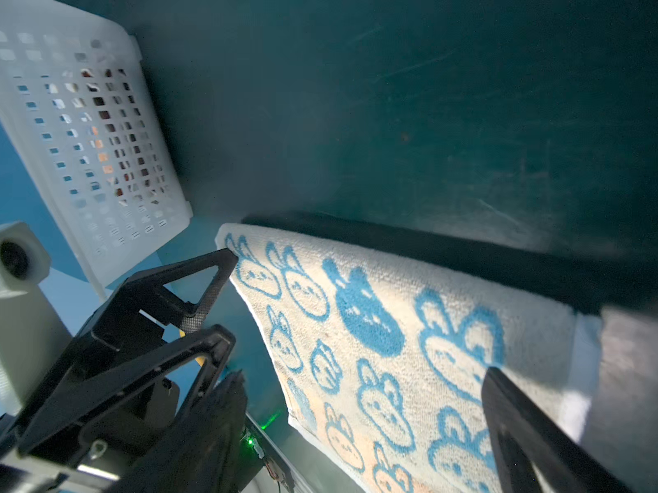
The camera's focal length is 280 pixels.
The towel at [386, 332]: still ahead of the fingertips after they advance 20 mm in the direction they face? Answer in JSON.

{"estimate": true}

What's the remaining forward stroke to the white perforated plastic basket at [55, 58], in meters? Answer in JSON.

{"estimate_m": 0.182}

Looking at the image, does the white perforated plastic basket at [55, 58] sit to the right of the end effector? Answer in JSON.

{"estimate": false}

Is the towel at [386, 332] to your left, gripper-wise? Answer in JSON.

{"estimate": false}

